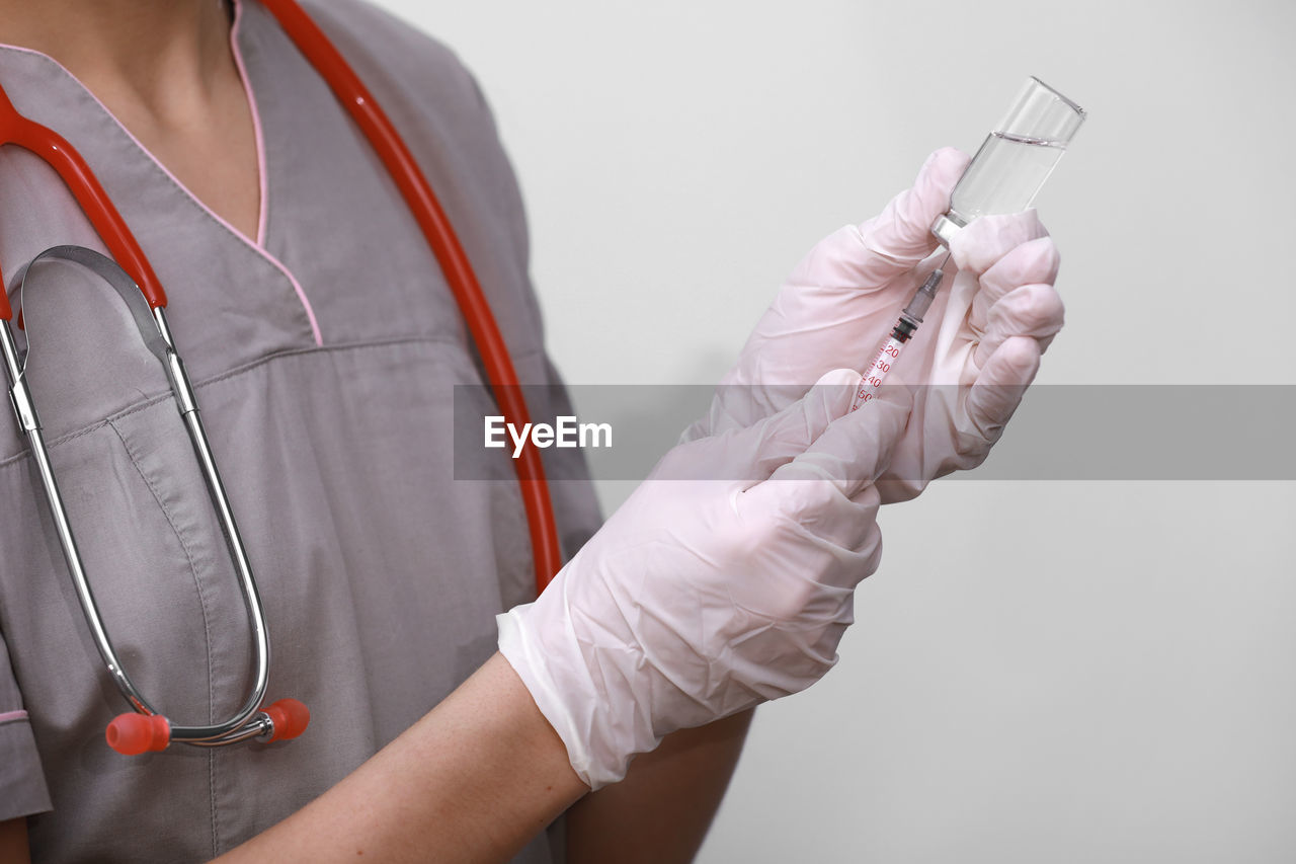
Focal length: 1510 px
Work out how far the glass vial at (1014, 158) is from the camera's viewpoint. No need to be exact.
52 centimetres
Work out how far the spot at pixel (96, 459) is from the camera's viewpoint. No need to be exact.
50 centimetres
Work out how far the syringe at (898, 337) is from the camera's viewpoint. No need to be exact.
53 centimetres
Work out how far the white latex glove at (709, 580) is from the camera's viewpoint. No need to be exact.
49 centimetres
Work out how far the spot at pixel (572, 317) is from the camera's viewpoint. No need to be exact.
72 centimetres
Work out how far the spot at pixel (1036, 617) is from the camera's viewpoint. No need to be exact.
68 centimetres
